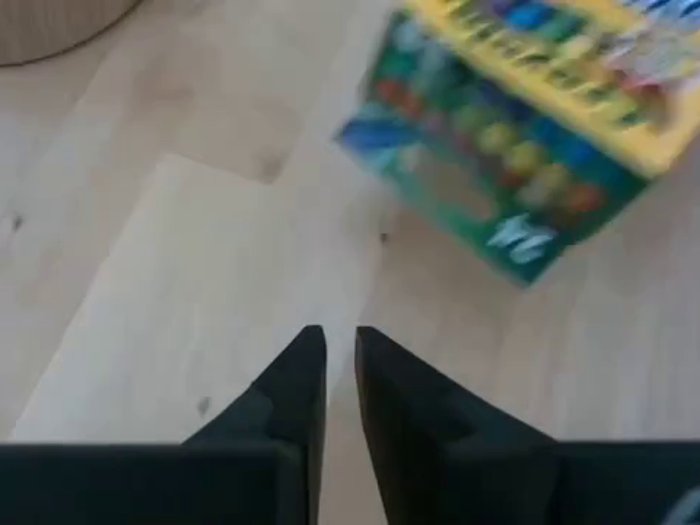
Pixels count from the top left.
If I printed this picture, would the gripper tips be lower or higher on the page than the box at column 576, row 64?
lower
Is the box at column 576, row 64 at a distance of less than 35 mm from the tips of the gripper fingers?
no
